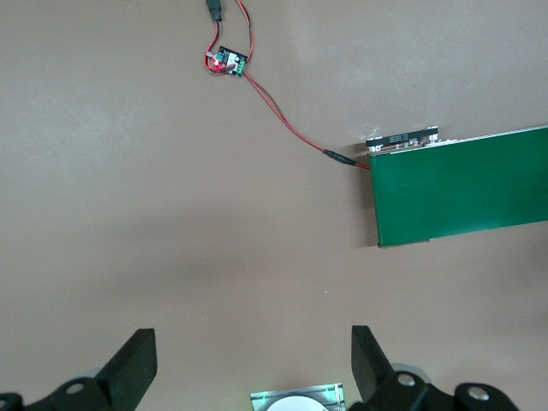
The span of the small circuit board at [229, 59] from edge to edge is 35mm.
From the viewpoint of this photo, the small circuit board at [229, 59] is 542mm away.
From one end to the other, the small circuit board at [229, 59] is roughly 50mm.
